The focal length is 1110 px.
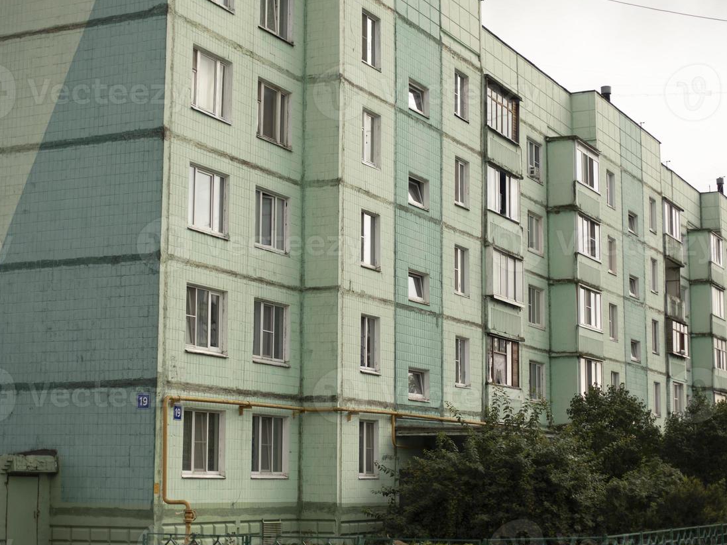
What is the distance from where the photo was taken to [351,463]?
1073 inches

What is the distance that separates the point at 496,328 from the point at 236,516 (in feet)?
42.4

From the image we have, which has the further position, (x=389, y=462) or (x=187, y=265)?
(x=389, y=462)

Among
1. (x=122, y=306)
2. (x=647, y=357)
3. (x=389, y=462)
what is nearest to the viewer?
(x=122, y=306)

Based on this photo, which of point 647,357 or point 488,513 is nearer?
point 488,513

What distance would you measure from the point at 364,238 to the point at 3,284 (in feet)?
29.6

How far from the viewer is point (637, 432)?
119 ft

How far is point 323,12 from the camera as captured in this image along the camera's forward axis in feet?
94.1

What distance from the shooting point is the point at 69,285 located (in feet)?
80.2

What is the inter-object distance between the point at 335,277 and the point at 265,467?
487 cm

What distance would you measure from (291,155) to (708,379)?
3698 cm

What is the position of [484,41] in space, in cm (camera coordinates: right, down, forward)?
(407, -781, 3750)

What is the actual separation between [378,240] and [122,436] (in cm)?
923

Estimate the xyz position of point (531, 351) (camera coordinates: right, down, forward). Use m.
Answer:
(6.06, 2.87, 40.15)

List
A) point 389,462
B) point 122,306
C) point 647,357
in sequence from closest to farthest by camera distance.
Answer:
1. point 122,306
2. point 389,462
3. point 647,357

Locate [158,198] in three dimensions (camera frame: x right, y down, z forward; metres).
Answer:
(-4.33, -1.56, 23.68)

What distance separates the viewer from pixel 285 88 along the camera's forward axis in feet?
91.9

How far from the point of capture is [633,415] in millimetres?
36390

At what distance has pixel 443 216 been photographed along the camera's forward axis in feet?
107

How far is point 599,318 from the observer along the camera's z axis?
43.6 metres

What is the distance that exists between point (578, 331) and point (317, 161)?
664 inches

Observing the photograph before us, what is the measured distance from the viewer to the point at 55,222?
2481 centimetres

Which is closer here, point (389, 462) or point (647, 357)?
point (389, 462)
